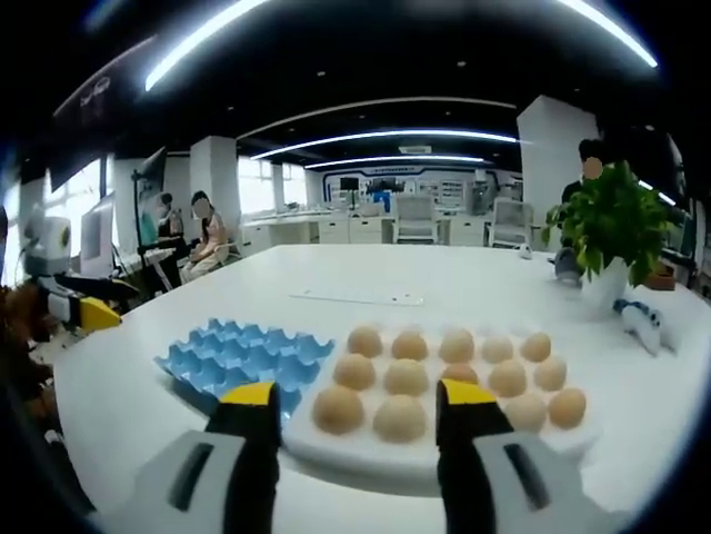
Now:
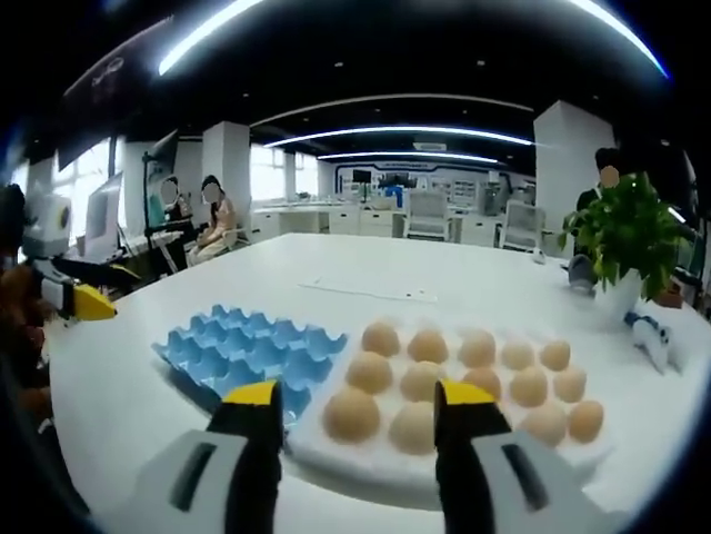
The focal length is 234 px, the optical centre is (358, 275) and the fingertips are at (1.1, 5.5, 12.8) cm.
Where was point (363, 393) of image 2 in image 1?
[348, 390]
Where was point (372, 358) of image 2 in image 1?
[357, 359]
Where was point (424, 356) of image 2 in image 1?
[406, 355]
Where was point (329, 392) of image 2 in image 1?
[318, 391]
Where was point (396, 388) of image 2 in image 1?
[378, 385]
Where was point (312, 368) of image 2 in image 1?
[303, 372]
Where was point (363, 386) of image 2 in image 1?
[349, 384]
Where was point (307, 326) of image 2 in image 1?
[297, 334]
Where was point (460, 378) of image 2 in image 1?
[439, 374]
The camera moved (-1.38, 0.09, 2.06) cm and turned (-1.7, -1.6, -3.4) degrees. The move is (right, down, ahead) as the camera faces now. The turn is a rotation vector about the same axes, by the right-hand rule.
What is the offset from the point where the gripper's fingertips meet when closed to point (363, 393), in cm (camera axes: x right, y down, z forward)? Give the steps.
Match in image 1: (348, 390)
Lens distortion: too large to triangulate
Depth ≈ 16.3 cm
Right of the camera ≈ 0.3 cm
Down from the camera ≈ 9.1 cm
From the fingertips = (right, down, depth) - fingertips = (0.3, 9.1, 16.3) - (1.1, 5.5, 12.8) = (-0.8, 3.6, 3.5) cm
Between the fingers? no
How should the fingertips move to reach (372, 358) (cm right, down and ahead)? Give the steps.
Match in image 1: (357, 359)
Lens distortion: too large to triangulate
Depth ≈ 20.3 cm
Right of the camera ≈ 1.3 cm
Down from the camera ≈ 7.6 cm
From the fingertips = (right, down, depth) - fingertips = (1.3, 7.6, 20.3) - (1.1, 5.5, 12.8) = (0.2, 2.1, 7.5) cm
Between the fingers? no
